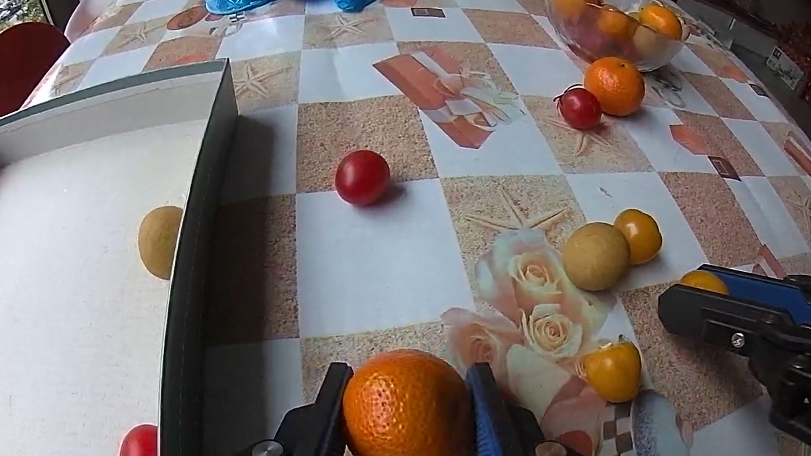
<question>If you subtract the horizontal image position of the tan fruit at (595, 256) from that of the large orange at (406, 420), measured from the left edge, is the result positive?
[A] yes [B] no</question>
<answer>B</answer>
<question>If only the left half of the picture were blacked out, would the tan fruit at (595, 256) be mostly blacked out too?
[A] yes [B] no</question>
<answer>B</answer>
<question>If the items were numbered upward starting from the bottom of the picture, which of the red tomato at (363, 176) or the tan fruit at (595, 256) gets the larger number?
[A] the red tomato [B] the tan fruit</question>
<answer>A</answer>
<question>Cropping in from just one edge, from which edge, bottom or top, would the tan fruit at (595, 256) survive longer than the red tomato at (363, 176)?
[A] bottom [B] top</question>
<answer>B</answer>
